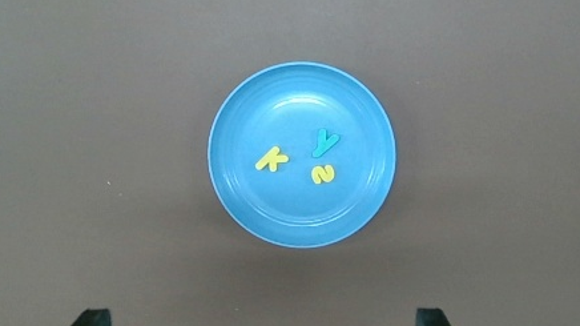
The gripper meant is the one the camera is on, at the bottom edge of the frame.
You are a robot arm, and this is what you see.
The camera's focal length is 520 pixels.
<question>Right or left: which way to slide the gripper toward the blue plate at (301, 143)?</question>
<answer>right</answer>
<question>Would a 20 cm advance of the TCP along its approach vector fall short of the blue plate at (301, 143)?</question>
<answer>yes</answer>
